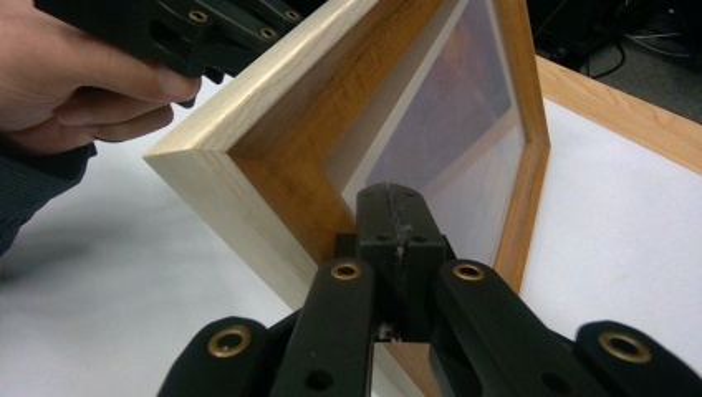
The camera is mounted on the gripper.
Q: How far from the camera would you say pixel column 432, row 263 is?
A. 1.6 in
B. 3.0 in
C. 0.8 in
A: B. 3.0 in
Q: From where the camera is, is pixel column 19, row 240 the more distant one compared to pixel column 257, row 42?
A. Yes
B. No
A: A. Yes
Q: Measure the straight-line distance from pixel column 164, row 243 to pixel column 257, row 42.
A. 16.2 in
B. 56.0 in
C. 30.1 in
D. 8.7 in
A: D. 8.7 in
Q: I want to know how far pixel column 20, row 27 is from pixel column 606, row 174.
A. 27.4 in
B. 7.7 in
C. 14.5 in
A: C. 14.5 in
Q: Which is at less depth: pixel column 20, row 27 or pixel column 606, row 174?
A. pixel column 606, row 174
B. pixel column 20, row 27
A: B. pixel column 20, row 27
